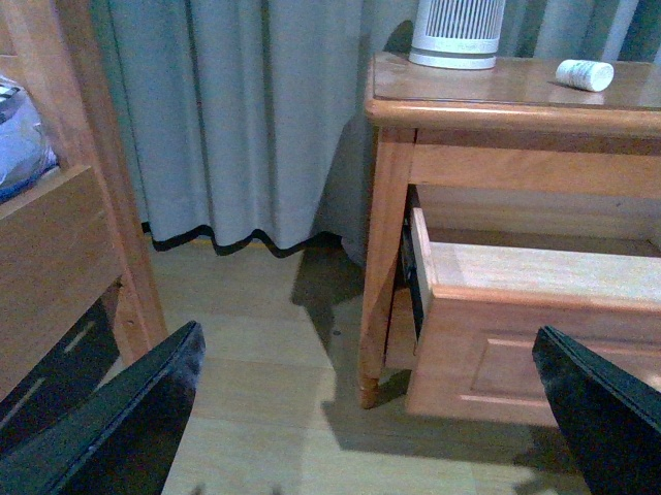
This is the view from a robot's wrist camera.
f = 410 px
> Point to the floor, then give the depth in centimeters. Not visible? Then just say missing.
268,341, 79 centimeters
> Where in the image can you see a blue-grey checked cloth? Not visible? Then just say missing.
missing
